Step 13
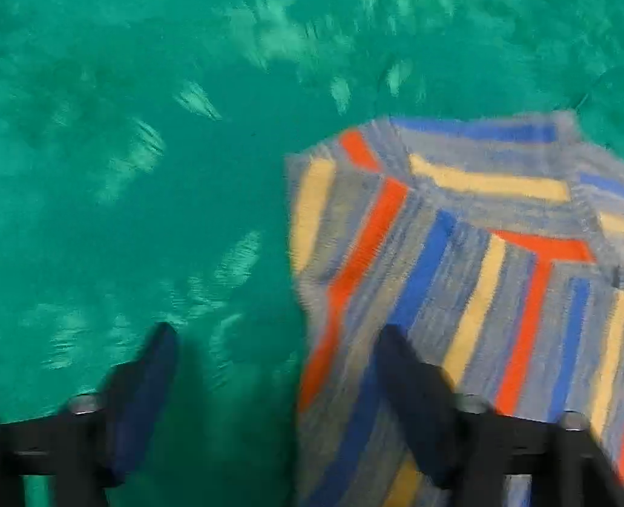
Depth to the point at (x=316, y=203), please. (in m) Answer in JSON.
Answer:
{"estimate_m": 0.145}
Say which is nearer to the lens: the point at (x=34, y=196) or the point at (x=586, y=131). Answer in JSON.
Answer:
{"estimate": "point at (x=34, y=196)"}
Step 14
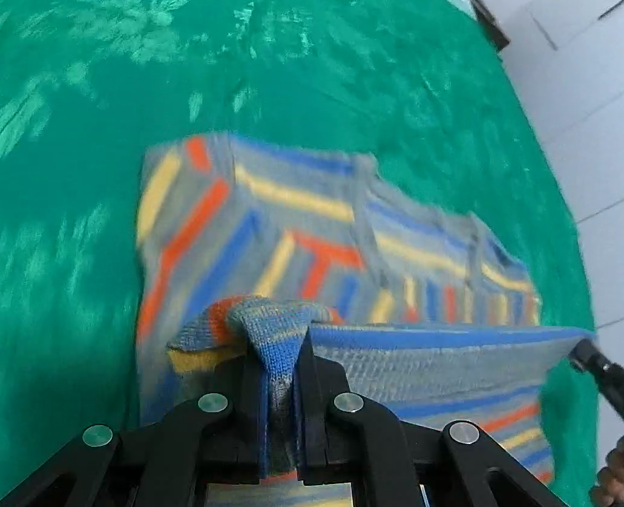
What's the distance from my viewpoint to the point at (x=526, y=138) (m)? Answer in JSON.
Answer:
{"estimate_m": 0.587}
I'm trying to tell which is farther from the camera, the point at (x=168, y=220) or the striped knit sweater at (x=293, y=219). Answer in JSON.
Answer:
{"estimate": "striped knit sweater at (x=293, y=219)"}
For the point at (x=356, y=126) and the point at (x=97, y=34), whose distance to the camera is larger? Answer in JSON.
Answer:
{"estimate": "point at (x=356, y=126)"}
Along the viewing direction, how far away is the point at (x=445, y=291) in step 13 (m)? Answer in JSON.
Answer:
{"estimate_m": 0.130}
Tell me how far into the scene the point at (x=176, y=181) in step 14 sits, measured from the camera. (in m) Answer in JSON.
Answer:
{"estimate_m": 0.168}
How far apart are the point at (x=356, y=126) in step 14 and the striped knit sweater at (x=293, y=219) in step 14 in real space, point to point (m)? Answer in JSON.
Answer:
{"estimate_m": 0.119}
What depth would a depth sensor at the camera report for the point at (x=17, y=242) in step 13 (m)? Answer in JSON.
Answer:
{"estimate_m": 0.132}
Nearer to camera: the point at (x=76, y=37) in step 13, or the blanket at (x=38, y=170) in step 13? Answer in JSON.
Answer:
{"estimate": "blanket at (x=38, y=170) in step 13"}
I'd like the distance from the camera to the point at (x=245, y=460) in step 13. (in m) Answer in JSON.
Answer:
{"estimate_m": 0.109}
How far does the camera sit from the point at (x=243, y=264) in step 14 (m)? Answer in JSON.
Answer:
{"estimate_m": 0.176}
